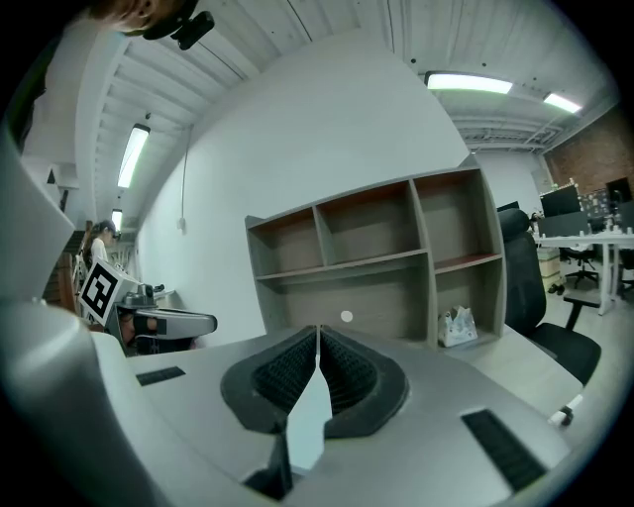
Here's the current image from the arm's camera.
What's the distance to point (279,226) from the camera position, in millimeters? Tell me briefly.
From where the picture was taken, point (279,226) is about 655 millimetres away.

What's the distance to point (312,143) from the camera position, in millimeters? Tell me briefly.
From where the picture was taken, point (312,143) is about 619 millimetres away.

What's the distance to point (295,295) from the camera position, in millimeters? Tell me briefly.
From where the picture was taken, point (295,295) is about 672 millimetres away.

